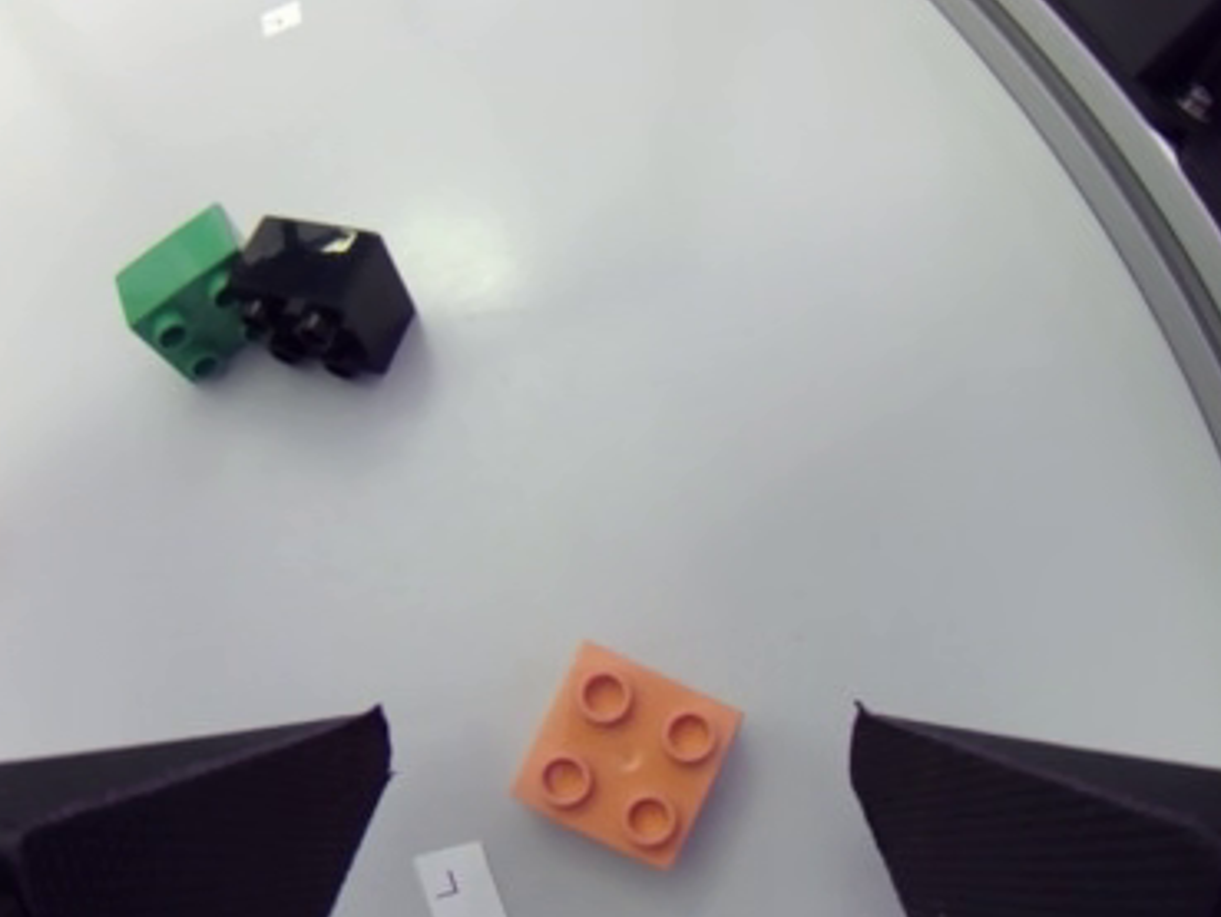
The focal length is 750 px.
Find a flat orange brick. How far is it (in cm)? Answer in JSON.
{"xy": [630, 759], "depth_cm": 12.7}
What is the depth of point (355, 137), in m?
0.186
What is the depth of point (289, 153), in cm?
18.6
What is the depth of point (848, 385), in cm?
16.3
